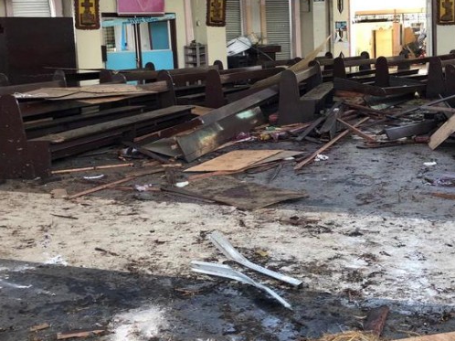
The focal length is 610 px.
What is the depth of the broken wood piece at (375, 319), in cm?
310.5
